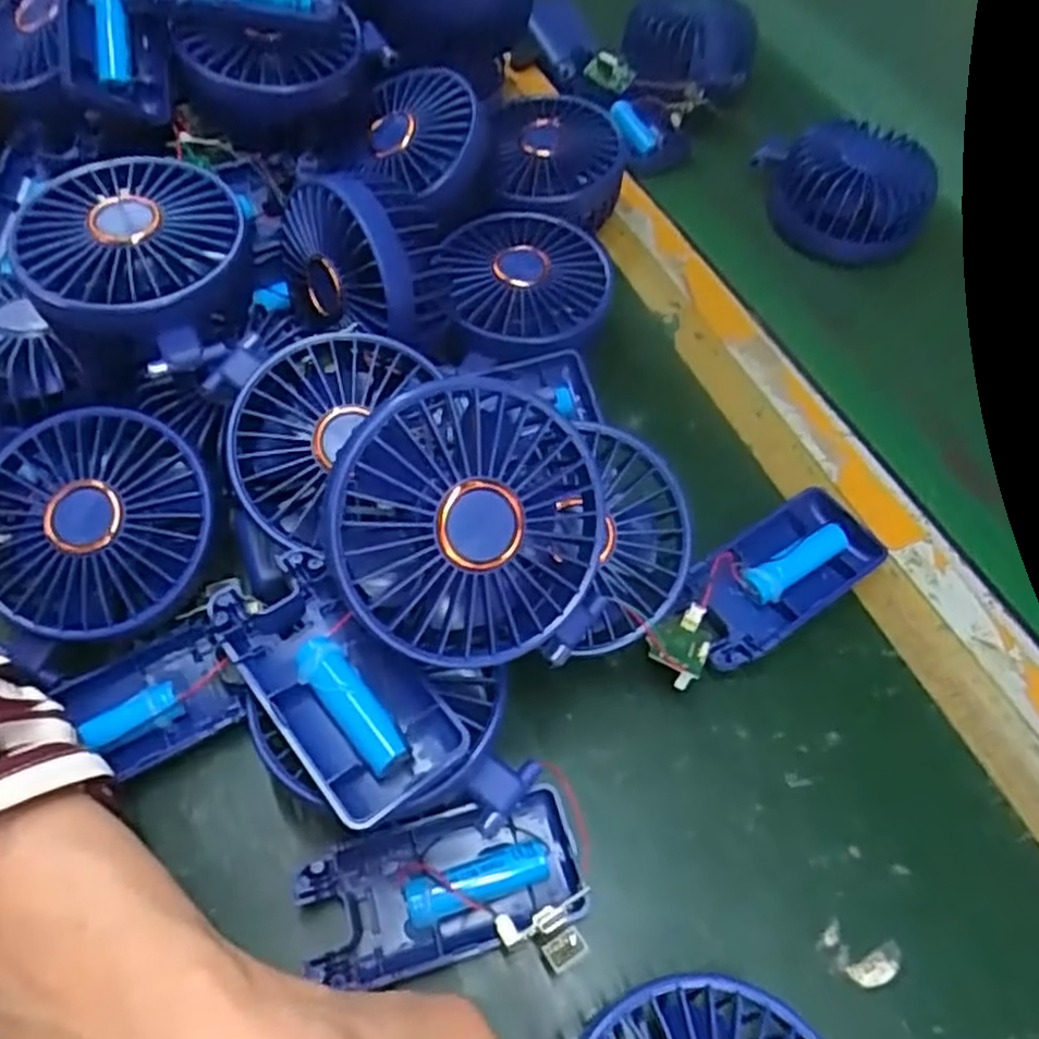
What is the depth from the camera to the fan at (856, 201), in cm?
46.3
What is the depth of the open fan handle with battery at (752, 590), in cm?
33.1
